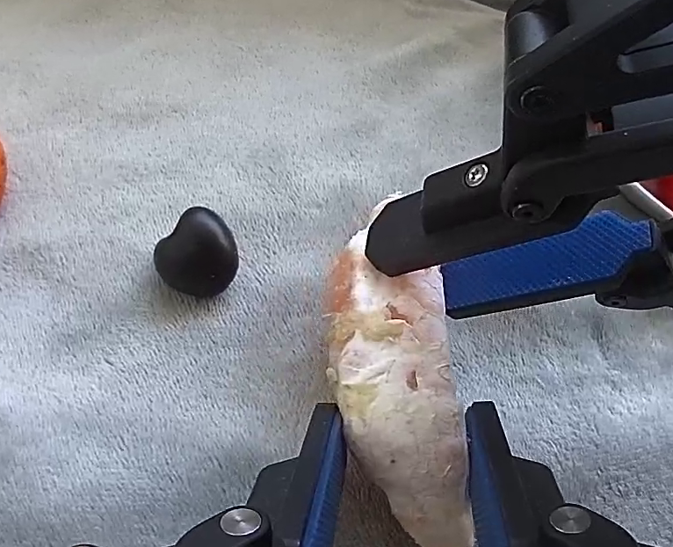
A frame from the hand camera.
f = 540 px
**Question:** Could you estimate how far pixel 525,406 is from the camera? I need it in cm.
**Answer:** Pixel 525,406 sits about 15.3 cm away.

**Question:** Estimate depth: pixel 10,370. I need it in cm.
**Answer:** Estimated at 12.5 cm.

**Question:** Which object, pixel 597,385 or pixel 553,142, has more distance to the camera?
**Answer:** Pixel 597,385, by depth.

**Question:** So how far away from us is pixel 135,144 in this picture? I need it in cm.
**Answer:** 17.5 cm.

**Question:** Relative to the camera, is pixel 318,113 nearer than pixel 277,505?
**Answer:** no

